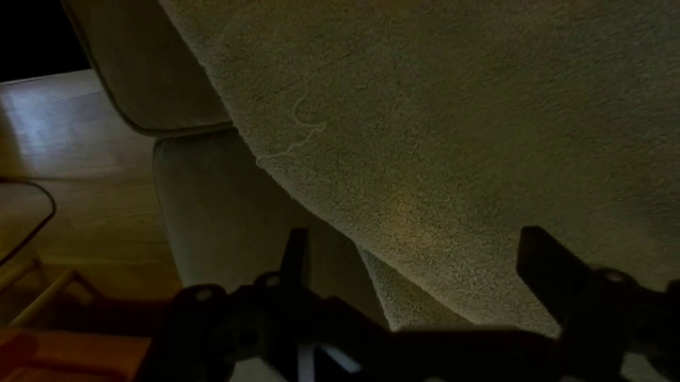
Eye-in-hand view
Farther one, point (415, 176) or point (73, 233)? Use a full sentence.
Answer:
Between point (73, 233) and point (415, 176), the one that lies farther from the camera is point (73, 233).
Work out how far point (652, 271) is from the camera's viewpoint. Measure in cm. No need to be exact. Use a full sentence.
Answer:
From the lens, point (652, 271) is about 21 centimetres away.
how far away is point (267, 131) from point (73, 233)
Measure in cm. No need to be exact. Use a full sentence.
Answer:
The distance separating point (73, 233) and point (267, 131) is roughly 131 centimetres.
What's the range from the camera to point (493, 289)? Measure in cm. No need to be exact. Use a full sentence.
Answer:
From the look of it, point (493, 289) is 23 centimetres from the camera.
need distance point (415, 176) to point (38, 104)
Measure in cm. No need to be exact. Use a full sentence.
Answer:
From point (415, 176) to point (38, 104) it is 128 centimetres.
Estimate the camera's range to point (495, 192). Measure in cm. No need to be exact. Use a full sentence.
Answer:
The image puts point (495, 192) at a depth of 22 centimetres.
Does point (267, 131) lie beyond 38 centimetres of the camera? (Y/N)
Answer:
N.
So how far away from us is point (38, 104) in this picture? Measure in cm. No need to be exact. Use a full sentence.
Answer:
Point (38, 104) appears at a camera distance of 110 centimetres.
